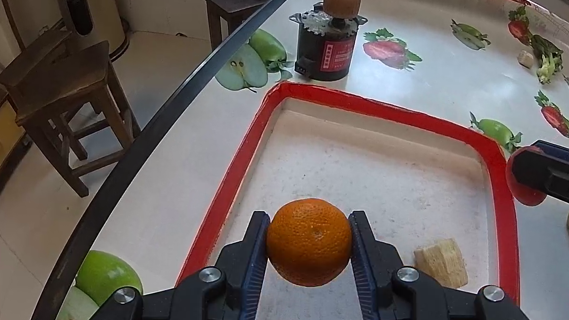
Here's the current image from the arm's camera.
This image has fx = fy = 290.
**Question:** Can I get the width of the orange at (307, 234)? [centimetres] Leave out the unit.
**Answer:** 3.1

